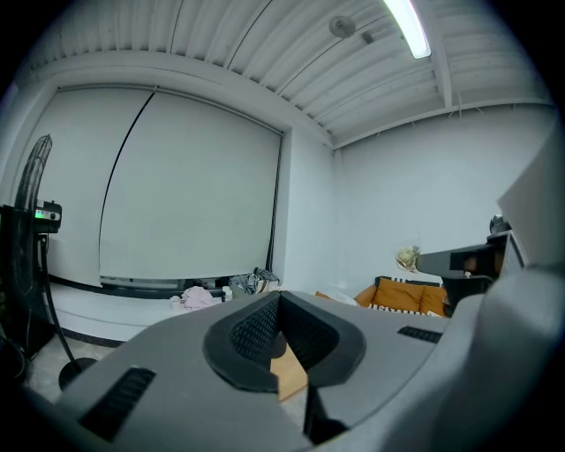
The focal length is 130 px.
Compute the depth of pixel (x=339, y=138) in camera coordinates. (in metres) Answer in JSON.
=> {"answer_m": 1.645}
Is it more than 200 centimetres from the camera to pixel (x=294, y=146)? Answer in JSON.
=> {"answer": false}
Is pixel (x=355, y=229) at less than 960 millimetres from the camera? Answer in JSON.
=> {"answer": false}
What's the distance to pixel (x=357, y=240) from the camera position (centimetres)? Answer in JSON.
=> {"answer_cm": 152.6}
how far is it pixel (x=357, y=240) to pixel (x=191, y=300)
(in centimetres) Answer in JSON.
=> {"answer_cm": 182.8}
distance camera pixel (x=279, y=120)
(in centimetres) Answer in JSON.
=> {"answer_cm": 127.7}
